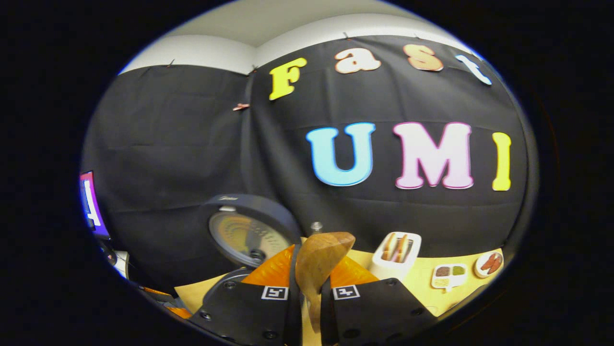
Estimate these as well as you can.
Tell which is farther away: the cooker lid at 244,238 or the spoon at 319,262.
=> cooker lid
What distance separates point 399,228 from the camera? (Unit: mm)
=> 559
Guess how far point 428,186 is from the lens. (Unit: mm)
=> 485
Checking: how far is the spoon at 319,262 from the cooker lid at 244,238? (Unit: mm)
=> 288
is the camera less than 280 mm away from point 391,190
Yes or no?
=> no
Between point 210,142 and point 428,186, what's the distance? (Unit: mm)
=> 1247
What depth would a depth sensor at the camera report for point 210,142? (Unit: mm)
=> 861
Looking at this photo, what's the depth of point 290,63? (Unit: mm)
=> 749
